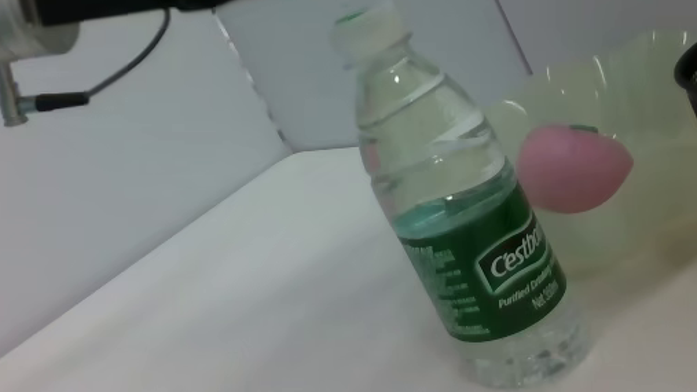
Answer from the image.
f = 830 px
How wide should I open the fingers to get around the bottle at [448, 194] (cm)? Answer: The bottle at [448, 194]: about 5.8 centimeters.
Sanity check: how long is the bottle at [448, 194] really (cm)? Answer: I'd say 18.0 centimeters.
